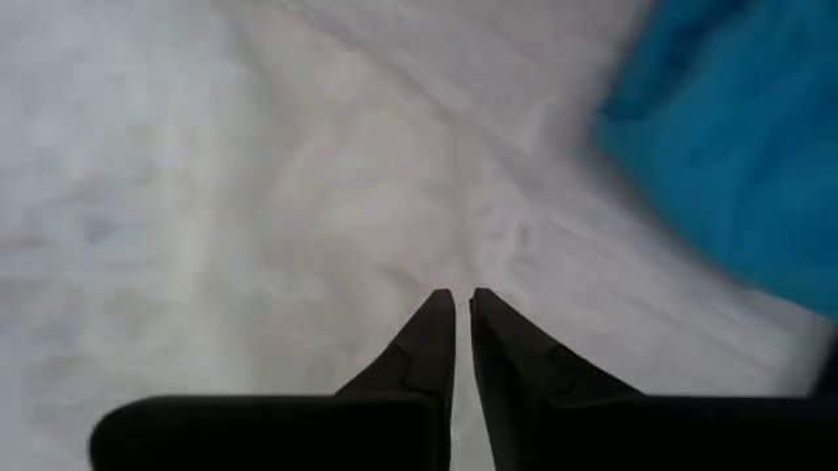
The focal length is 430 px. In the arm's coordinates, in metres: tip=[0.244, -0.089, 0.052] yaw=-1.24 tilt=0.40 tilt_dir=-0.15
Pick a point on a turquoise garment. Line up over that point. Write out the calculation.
Turquoise garment: pixel (733, 144)
Spot straight below the gripper: (418, 283)
Error right in the image ~ 0.115 m
Error up in the image ~ 0.054 m
Image right, in the arm's axes = (cos(yaw), sin(yaw)) = (cos(-1.24), sin(-1.24)) = (0.325, -0.946)
Image up, in the arm's axes = (-sin(yaw), cos(yaw)) = (0.946, 0.325)
Move = error right * image right + error up * image up = 0.115 * (0.325, -0.946) + 0.054 * (0.946, 0.325) = (0.088, -0.091) m
New position = tip + move = (0.244, -0.089) + (0.088, -0.091) = (0.332, -0.180) m
Distance to move = sqrt(0.088**2 + (-0.091)**2) = 0.127 m
Lined up before the move (within 0.02 m)? 0.127 >= 0.02, so no
